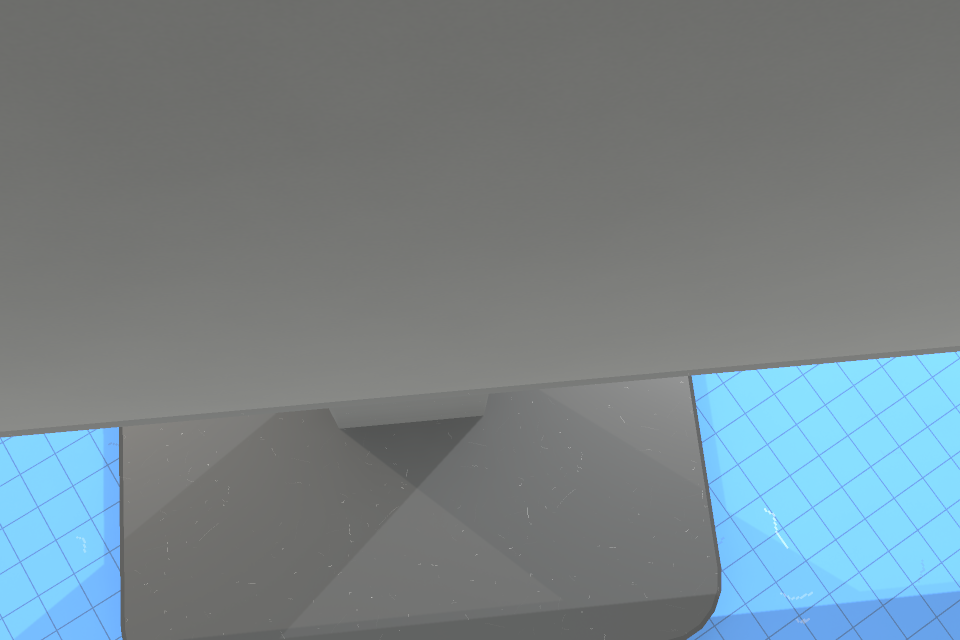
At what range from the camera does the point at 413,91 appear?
5.19 inches

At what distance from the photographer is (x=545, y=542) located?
0.396 m

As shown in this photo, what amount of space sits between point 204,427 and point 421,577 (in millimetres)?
99

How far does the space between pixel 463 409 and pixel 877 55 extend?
0.891 ft

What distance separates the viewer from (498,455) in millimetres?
404

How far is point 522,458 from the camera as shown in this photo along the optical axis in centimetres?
40.4

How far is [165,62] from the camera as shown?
120mm

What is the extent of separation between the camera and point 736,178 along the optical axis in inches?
6.72

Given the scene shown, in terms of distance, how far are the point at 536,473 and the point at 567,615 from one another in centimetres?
5.3

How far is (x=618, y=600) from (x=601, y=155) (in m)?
0.269

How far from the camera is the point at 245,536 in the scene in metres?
0.393

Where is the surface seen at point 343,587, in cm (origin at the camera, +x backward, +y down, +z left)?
(-38.9, 9.7, 5.0)

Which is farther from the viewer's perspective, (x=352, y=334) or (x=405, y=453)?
(x=405, y=453)

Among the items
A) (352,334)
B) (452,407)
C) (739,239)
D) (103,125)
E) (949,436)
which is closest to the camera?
(103,125)

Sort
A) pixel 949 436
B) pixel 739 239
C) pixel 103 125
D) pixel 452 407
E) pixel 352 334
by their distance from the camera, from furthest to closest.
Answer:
pixel 949 436
pixel 452 407
pixel 352 334
pixel 739 239
pixel 103 125

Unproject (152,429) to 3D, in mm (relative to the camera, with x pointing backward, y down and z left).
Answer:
(-402, 41, 123)

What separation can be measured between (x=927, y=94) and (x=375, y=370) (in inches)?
6.33

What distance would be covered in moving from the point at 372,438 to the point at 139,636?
0.108m

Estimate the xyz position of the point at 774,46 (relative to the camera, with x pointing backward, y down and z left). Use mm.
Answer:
(-130, -33, -36)

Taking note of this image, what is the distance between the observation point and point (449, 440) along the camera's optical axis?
0.405m

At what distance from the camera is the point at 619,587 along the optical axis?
39.3cm

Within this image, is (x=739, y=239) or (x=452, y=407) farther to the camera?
(x=452, y=407)

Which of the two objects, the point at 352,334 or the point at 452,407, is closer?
the point at 352,334
